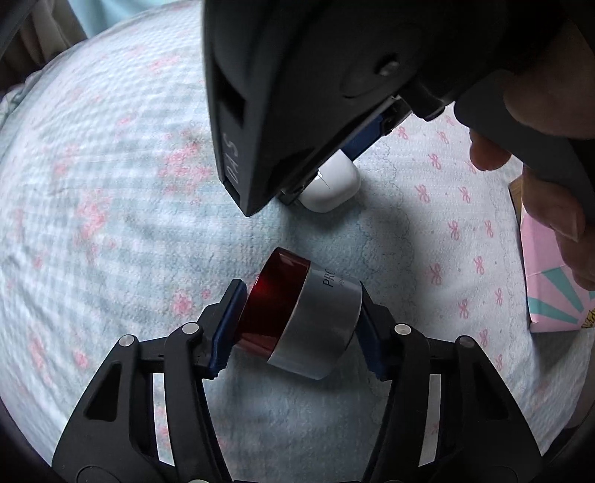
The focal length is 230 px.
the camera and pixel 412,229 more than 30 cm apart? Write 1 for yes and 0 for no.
0
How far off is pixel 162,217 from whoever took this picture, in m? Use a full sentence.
In this image, the depth of pixel 162,217 is roughly 0.128 m.
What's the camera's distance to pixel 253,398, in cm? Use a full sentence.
From the viewpoint of this photo, pixel 253,398 is 9.9 cm away.
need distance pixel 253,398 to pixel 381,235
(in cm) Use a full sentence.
Pixel 253,398 and pixel 381,235 are 12.6 cm apart.
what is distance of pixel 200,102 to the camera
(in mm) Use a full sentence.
The range from the camera to pixel 200,102 is 163 mm.
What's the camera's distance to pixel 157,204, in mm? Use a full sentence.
The distance from the camera to pixel 157,204 is 131 mm.
